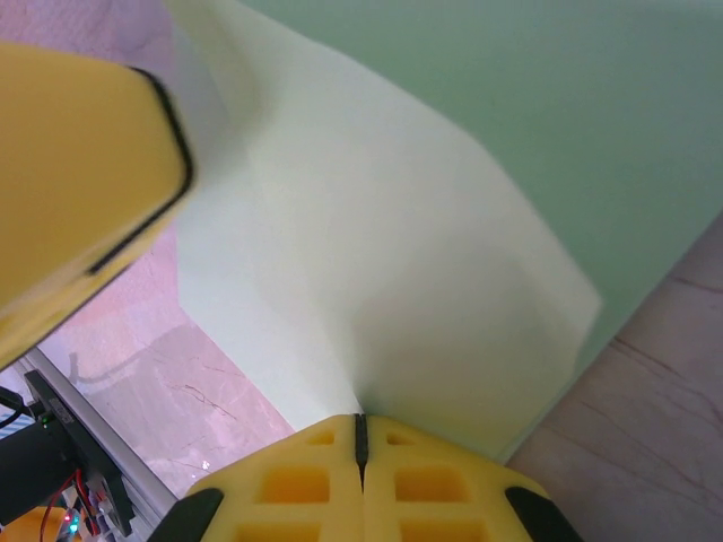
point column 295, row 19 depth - 2.8 inches
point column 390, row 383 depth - 3.3 inches
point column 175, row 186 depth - 2.1 inches
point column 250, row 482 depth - 2.5 inches
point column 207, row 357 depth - 5.4 inches
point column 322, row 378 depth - 3.9 inches
